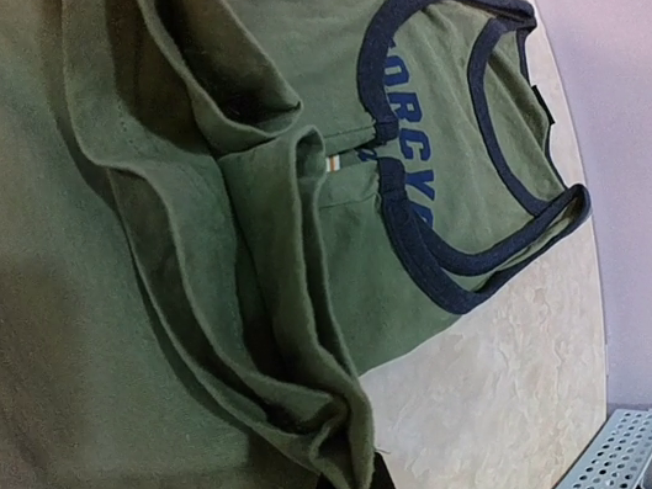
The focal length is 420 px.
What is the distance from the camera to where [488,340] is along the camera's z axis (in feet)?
0.92

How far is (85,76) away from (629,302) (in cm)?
53.5

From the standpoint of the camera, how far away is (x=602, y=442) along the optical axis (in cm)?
36.5

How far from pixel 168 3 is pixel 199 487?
0.20m

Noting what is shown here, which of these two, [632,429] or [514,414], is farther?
[632,429]

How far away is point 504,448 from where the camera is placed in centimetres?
28.9

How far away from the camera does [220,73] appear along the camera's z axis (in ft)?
0.50

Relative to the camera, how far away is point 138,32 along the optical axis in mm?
144

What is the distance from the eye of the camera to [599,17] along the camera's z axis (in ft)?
1.15

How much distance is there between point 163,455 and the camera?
0.460ft

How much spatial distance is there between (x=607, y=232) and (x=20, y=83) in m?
0.53

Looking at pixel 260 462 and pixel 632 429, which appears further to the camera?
pixel 632 429

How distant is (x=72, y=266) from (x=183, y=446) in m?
0.08

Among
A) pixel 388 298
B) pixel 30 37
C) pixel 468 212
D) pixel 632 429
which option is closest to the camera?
pixel 30 37

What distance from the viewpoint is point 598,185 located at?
407 millimetres

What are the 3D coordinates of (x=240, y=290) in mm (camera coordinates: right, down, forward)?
(-31, 16, 149)

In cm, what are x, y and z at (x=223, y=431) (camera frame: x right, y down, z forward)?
(-4.0, 7.1, 14.7)

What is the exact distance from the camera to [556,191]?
339 mm

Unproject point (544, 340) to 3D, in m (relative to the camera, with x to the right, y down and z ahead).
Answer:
(0.188, 0.083, 0.324)

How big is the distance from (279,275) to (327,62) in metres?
0.14

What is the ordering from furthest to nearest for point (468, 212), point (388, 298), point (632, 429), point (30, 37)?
1. point (632, 429)
2. point (468, 212)
3. point (388, 298)
4. point (30, 37)

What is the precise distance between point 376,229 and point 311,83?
8.6 cm

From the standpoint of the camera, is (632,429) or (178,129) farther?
(632,429)
